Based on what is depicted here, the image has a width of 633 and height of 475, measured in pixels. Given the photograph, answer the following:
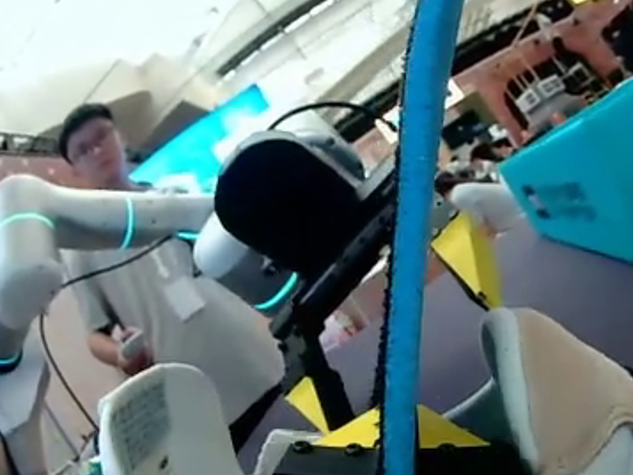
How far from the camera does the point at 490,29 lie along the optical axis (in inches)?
230.15

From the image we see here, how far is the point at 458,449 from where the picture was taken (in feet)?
0.238

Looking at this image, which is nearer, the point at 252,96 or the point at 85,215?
the point at 85,215

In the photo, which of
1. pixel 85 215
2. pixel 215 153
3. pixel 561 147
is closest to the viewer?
pixel 561 147

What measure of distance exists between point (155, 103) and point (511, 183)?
5913mm

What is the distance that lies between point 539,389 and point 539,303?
1.058 feet

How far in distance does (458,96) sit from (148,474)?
7209 millimetres

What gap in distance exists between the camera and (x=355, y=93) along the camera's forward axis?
6695 mm

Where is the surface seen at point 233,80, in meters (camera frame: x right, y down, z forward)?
(-1.535, -2.672, 5.953)

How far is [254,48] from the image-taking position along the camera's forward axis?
5.566 meters

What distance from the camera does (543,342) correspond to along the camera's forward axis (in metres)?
0.075

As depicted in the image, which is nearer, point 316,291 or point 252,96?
point 316,291

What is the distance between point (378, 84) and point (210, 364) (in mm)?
6715

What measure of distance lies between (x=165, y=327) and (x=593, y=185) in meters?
0.957

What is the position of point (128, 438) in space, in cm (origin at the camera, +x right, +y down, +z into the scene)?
(-6.0, 5.6, 9.0)

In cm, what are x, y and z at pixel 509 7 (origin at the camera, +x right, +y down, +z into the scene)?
(334.1, -455.0, 547.1)

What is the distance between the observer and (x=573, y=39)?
470.9 cm

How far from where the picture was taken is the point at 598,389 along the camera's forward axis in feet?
0.204

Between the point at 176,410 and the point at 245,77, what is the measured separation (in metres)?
6.599

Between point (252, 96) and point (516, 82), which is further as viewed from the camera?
point (516, 82)

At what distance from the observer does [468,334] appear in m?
0.401

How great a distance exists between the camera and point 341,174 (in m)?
0.221

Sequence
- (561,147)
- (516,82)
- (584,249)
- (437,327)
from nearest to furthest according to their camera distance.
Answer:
(561,147), (584,249), (437,327), (516,82)
